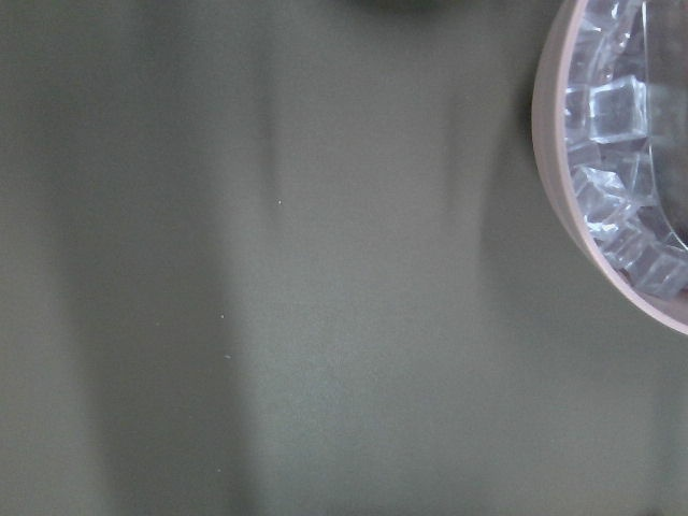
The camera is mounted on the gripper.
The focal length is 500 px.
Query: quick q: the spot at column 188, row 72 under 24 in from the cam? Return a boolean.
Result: True
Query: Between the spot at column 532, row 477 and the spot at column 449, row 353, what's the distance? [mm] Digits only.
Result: 106
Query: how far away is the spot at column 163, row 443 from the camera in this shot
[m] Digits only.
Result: 0.304
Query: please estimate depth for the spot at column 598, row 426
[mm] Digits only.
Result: 315
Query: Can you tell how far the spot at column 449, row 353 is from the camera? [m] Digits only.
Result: 0.299
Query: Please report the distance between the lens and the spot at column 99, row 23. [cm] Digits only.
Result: 25.0
